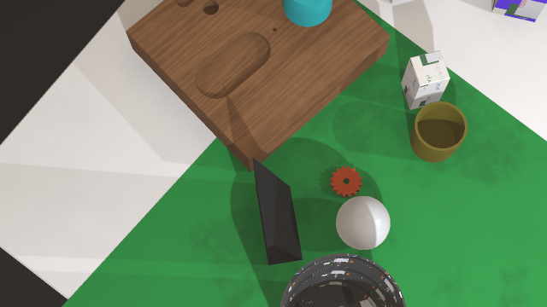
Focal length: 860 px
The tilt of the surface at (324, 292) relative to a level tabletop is 0°.
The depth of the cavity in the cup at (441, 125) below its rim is 43 mm.
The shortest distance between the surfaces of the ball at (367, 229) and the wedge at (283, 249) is 44 mm.
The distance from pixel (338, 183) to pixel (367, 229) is 80 mm.
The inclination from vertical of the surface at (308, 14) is 0°.
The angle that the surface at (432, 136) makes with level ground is 0°.
